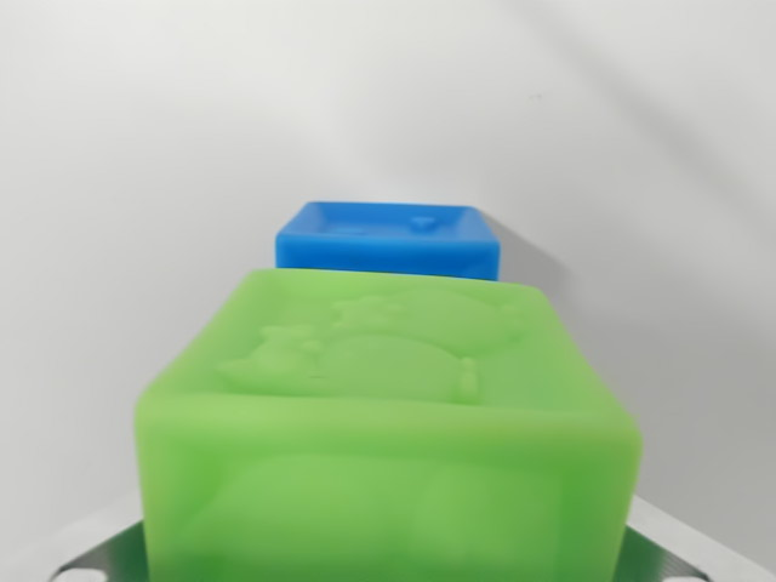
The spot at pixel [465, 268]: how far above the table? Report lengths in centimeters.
5.1 centimeters
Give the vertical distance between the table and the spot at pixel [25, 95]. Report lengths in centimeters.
0.0 centimeters
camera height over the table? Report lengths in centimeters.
19.5 centimeters
